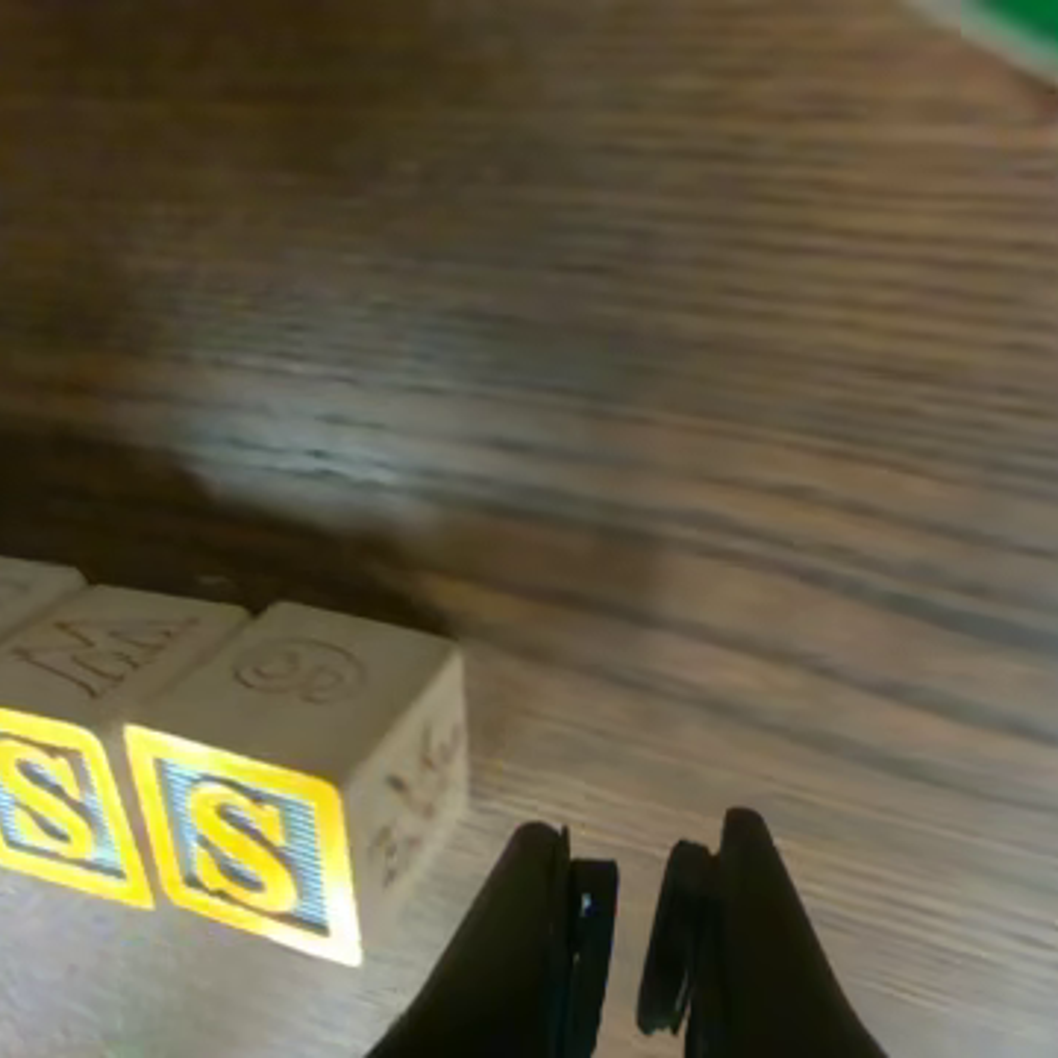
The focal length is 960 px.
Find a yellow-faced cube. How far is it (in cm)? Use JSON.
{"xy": [301, 747], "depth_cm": 11.0}
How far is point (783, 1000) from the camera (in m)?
0.062
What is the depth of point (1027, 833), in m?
0.113
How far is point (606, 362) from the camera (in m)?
0.105
